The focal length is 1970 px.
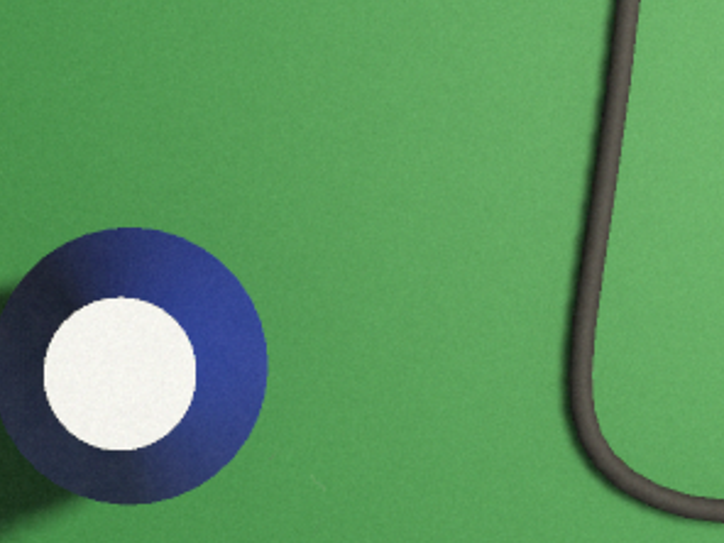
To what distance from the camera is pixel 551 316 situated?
22.90 inches

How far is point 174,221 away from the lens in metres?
0.573

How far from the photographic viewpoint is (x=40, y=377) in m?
0.415

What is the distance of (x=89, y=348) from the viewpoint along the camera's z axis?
386 millimetres

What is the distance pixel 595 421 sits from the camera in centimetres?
57.6

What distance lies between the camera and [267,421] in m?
0.574

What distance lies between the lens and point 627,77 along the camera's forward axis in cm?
57.9
